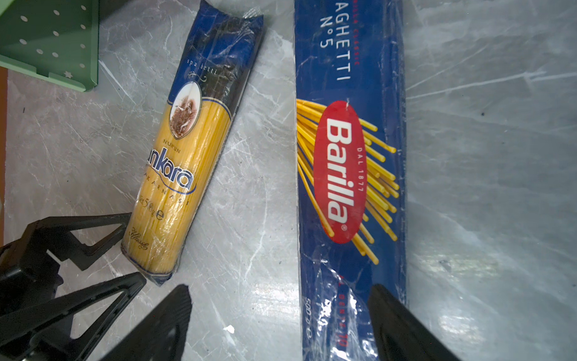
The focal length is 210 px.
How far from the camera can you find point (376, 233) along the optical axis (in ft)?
0.414

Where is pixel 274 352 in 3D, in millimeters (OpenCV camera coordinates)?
(-13, 145, 192)

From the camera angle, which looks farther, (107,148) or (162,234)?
(107,148)

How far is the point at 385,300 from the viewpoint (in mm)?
84

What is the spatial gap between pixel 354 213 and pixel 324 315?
0.062m

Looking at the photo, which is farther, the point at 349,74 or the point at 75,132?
the point at 75,132

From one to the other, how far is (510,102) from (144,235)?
31.9 cm

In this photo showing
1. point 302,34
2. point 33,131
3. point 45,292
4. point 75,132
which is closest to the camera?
point 302,34

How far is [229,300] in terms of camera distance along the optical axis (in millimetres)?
213

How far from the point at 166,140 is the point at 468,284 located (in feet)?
0.901

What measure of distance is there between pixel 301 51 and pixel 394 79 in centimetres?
6.6

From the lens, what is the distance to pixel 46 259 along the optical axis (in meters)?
0.203

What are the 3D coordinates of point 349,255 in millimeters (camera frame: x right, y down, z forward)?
(36, 41, 128)

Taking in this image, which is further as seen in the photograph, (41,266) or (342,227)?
(41,266)

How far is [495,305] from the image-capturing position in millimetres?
135

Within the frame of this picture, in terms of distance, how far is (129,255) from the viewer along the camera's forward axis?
226 mm

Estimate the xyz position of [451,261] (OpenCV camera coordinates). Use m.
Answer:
(0.108, 0.050, 0.144)

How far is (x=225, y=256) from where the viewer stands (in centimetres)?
21.7

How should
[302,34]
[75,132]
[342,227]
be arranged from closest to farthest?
[342,227], [302,34], [75,132]

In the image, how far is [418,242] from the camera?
0.151 meters

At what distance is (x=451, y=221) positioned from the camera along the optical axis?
0.144m

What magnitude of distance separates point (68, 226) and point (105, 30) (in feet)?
0.965

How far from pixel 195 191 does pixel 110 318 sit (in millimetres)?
116
